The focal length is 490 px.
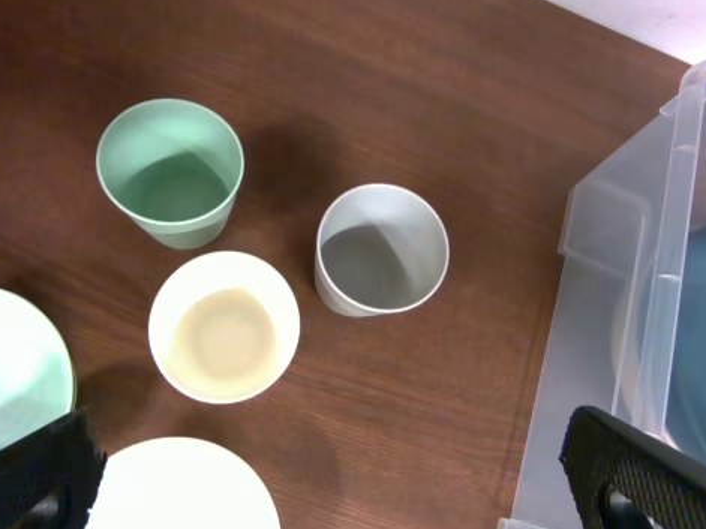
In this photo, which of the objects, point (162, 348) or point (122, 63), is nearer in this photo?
point (162, 348)

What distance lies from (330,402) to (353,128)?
0.213m

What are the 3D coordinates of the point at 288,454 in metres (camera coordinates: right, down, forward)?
(-0.042, 0.125, 0.317)

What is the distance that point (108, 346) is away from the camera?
0.310 meters

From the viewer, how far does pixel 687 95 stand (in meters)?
0.293

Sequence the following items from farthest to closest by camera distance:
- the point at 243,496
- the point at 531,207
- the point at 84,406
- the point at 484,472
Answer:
the point at 531,207, the point at 484,472, the point at 84,406, the point at 243,496

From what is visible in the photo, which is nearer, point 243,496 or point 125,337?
point 243,496

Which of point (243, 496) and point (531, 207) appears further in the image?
point (531, 207)

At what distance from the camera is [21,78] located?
0.344 metres

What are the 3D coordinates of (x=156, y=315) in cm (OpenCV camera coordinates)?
(-10.0, 2.6, 24.3)

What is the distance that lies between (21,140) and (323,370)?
26.7cm

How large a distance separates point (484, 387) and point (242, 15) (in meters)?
0.353

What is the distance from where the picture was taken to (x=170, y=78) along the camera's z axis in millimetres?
369

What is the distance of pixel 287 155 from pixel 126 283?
15.0cm

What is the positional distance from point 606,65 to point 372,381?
0.376m

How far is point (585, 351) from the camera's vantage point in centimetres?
32.9

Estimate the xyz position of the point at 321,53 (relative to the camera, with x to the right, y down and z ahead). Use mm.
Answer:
(-27, -176, 404)

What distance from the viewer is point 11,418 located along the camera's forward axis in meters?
0.287

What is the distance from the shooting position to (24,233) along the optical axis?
0.317 m

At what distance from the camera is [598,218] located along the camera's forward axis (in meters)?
0.362

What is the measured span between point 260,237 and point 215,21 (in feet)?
0.618

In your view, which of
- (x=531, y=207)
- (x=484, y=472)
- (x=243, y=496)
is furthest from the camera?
(x=531, y=207)

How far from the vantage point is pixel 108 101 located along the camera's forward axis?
0.354m
